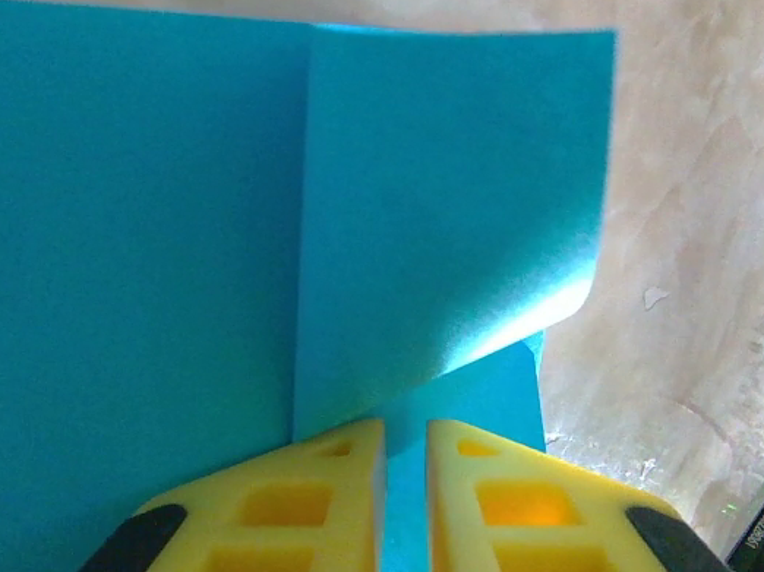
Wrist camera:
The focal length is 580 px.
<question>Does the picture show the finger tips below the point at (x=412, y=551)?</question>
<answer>no</answer>
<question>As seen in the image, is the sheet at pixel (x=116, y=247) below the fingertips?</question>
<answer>no</answer>
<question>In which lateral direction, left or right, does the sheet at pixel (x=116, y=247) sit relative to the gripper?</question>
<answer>left</answer>
